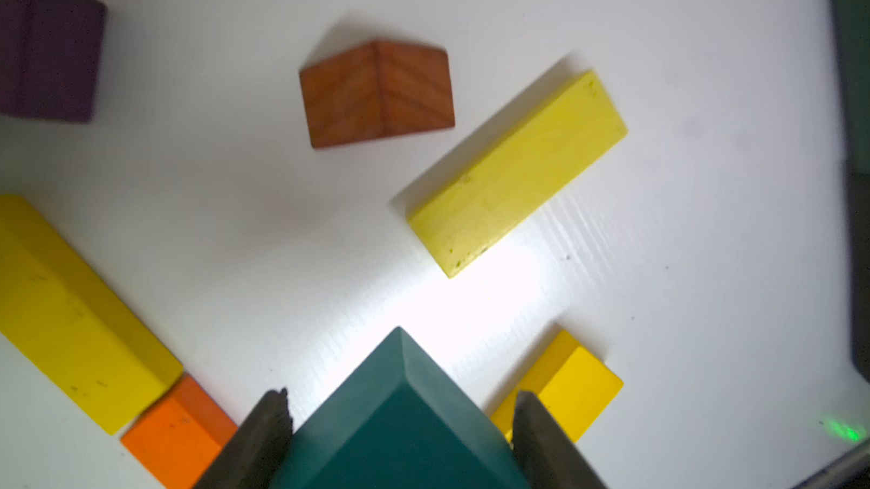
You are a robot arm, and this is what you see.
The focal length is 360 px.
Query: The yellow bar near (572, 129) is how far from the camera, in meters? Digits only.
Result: 0.138
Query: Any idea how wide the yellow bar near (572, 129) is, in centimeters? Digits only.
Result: 2.9
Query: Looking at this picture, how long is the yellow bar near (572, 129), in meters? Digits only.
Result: 0.087
